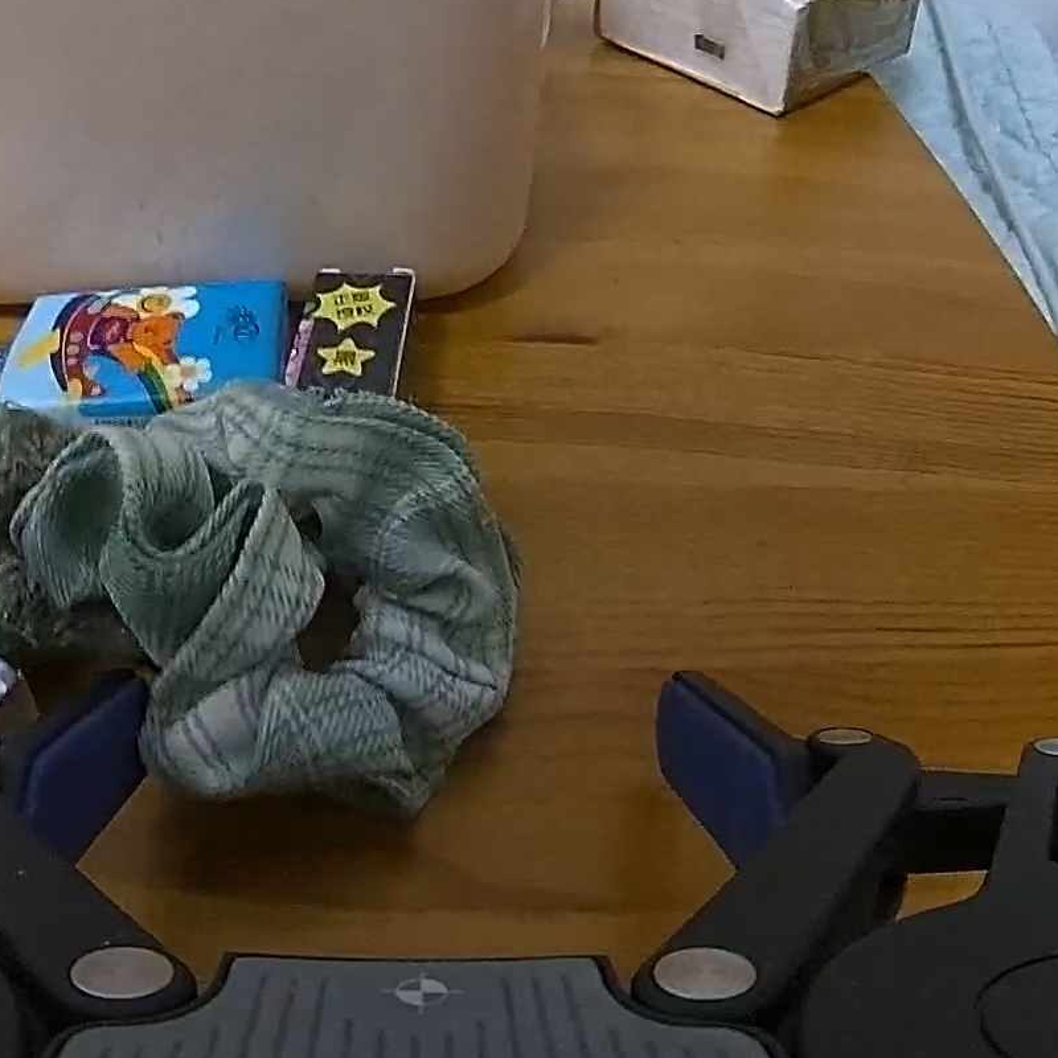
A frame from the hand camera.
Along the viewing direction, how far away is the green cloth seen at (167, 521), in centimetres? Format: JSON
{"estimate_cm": 14.9}
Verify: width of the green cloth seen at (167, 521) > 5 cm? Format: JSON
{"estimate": true}
